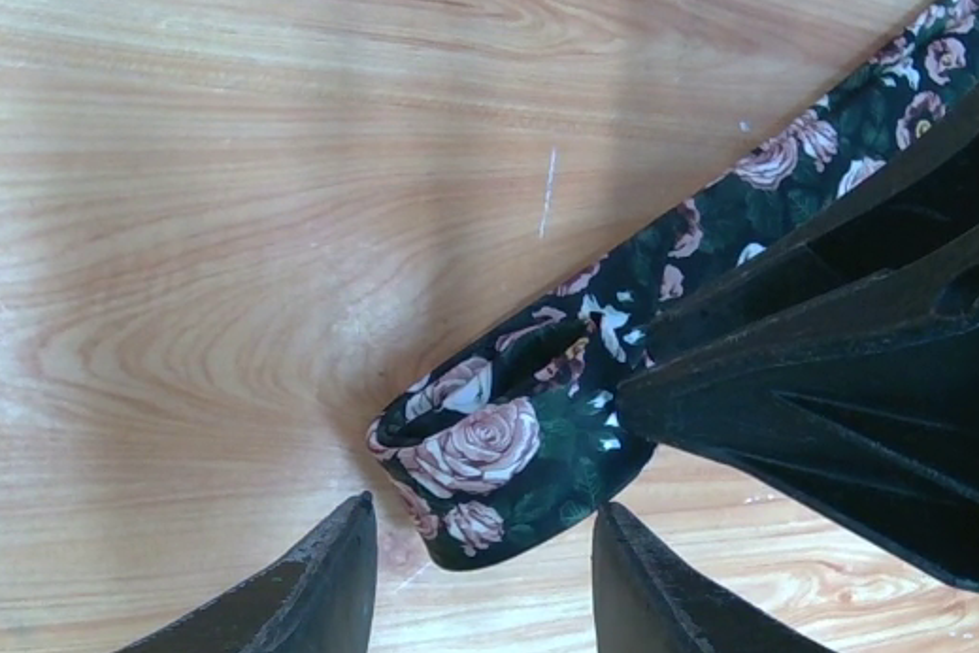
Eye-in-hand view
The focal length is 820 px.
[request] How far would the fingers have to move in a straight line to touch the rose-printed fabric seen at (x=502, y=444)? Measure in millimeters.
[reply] 33 millimeters.
